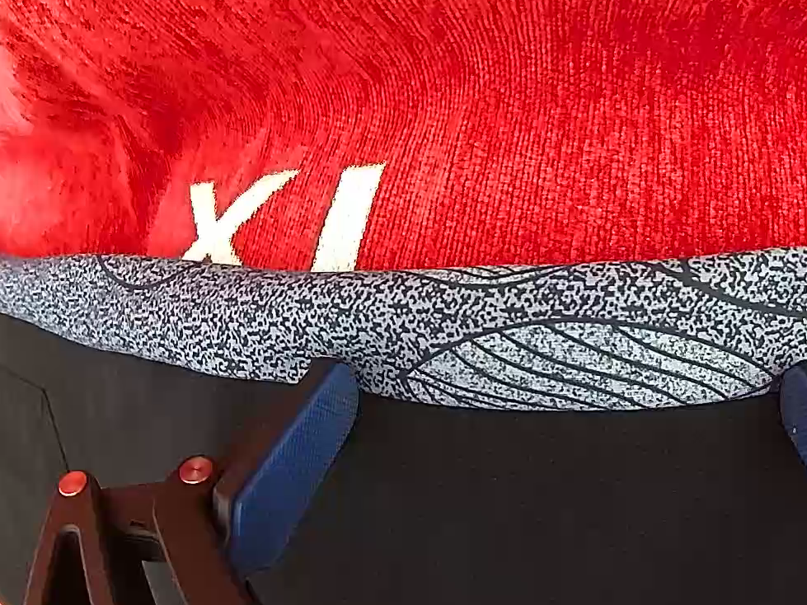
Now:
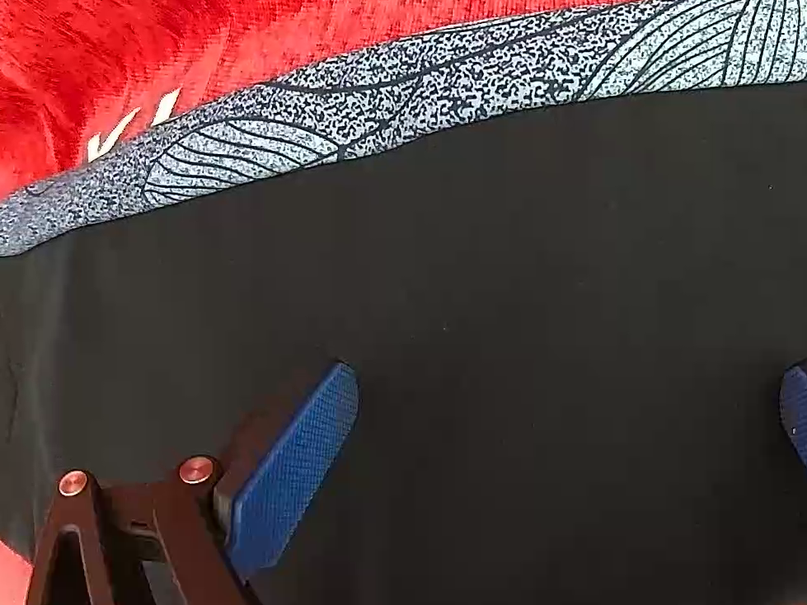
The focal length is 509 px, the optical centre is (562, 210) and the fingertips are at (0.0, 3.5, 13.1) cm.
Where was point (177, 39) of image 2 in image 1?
[370, 84]
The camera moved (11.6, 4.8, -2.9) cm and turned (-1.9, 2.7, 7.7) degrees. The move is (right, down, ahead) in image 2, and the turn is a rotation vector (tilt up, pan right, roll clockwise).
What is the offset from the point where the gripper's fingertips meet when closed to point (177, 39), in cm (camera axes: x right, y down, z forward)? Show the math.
In image 1: (370, 84)
Lens distortion: too large to triangulate
Estimated depth ≈ 19.8 cm
Right of the camera ≈ -20.1 cm
Down from the camera ≈ -8.9 cm
From the fingertips = (right, down, depth) − fingertips = (-20.1, -8.9, 19.8) − (0.0, 3.5, 13.1) = (-20.1, -12.4, 6.7) cm
Between the fingers? no
